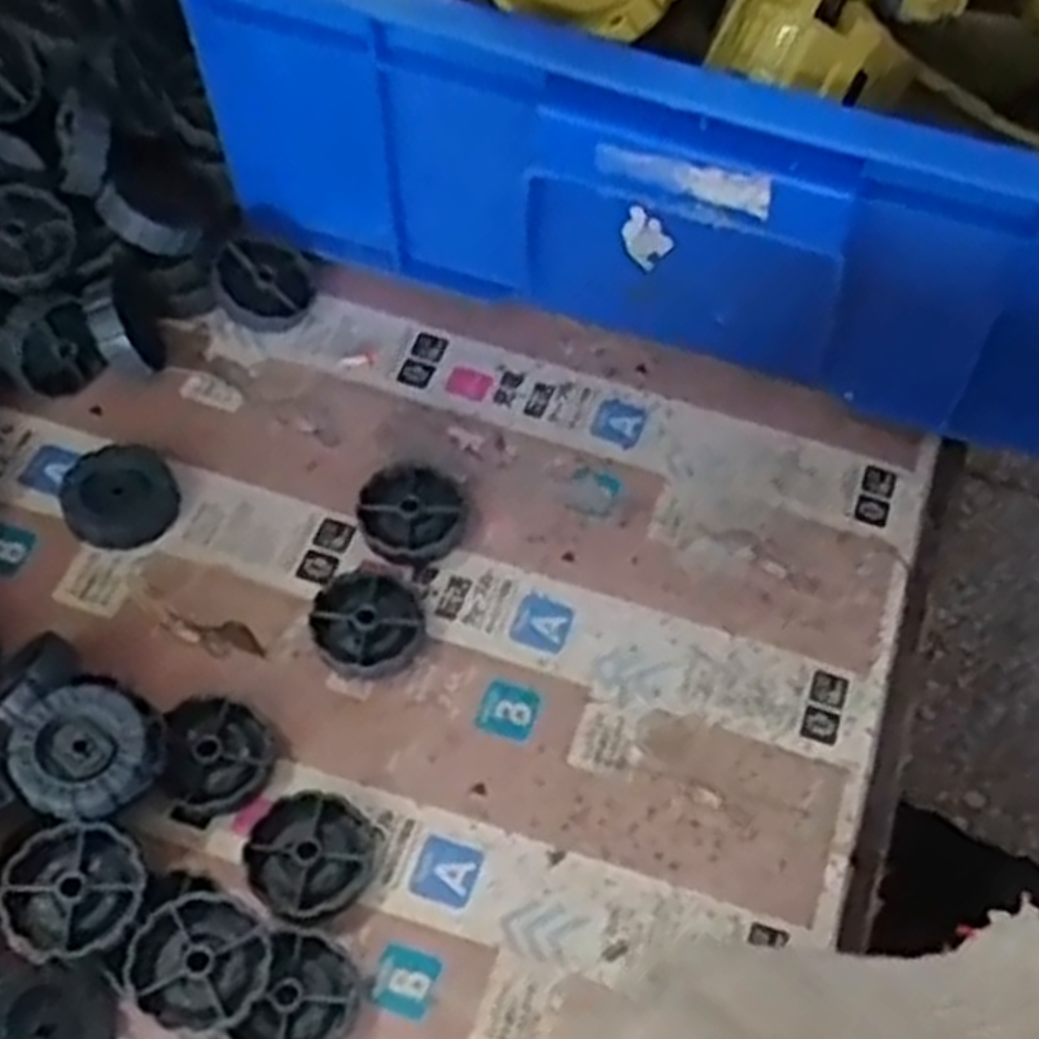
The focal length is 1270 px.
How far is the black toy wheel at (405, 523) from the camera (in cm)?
46.2
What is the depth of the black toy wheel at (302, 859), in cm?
39.9
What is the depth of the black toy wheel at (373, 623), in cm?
44.1
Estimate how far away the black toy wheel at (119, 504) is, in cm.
45.7
